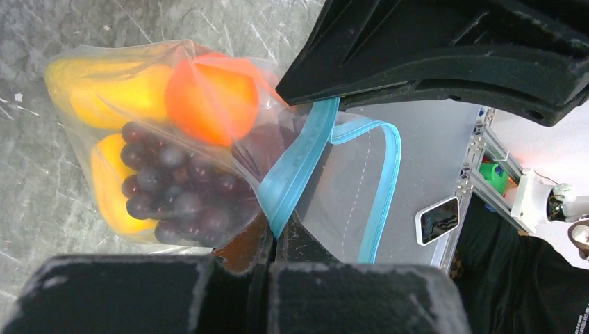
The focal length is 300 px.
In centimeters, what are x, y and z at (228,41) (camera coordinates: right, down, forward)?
(-8.7, -17.0, 40.0)

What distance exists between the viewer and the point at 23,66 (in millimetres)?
292

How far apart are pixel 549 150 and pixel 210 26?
196.7 cm

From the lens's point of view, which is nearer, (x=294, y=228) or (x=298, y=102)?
(x=294, y=228)

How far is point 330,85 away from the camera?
0.464 ft

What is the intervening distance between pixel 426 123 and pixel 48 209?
65.0cm

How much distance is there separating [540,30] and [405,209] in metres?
0.56

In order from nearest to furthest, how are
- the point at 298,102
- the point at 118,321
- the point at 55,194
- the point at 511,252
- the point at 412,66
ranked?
the point at 118,321 → the point at 412,66 → the point at 298,102 → the point at 55,194 → the point at 511,252

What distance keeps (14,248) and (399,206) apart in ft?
1.92

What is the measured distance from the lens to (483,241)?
3.214 ft

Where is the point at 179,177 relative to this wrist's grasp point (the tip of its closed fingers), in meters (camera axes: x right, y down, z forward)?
(-0.074, -0.011, 0.062)

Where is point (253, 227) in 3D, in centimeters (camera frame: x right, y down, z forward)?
(-1.4, 2.0, 10.2)

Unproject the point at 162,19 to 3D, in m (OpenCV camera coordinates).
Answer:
(-0.157, -0.178, 0.355)

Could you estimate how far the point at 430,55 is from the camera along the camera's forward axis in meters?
0.11

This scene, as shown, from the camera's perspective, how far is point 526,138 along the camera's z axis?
1.61 meters

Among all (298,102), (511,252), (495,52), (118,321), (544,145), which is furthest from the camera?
(544,145)

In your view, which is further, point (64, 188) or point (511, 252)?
point (511, 252)

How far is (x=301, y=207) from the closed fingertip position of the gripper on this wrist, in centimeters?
32.9

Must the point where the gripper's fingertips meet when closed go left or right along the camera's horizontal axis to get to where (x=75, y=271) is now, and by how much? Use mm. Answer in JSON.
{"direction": "left", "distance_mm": 18}

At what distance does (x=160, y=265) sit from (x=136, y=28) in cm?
38.9

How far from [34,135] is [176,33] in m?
0.19

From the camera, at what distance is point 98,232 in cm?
33.4

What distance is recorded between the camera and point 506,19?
9.9 cm

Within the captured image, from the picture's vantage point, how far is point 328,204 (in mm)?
506

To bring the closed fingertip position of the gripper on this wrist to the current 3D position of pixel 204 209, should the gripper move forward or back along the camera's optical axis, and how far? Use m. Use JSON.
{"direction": "forward", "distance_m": 0.056}

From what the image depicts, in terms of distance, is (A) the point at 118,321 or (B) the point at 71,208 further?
(B) the point at 71,208

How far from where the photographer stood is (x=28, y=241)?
30.2cm
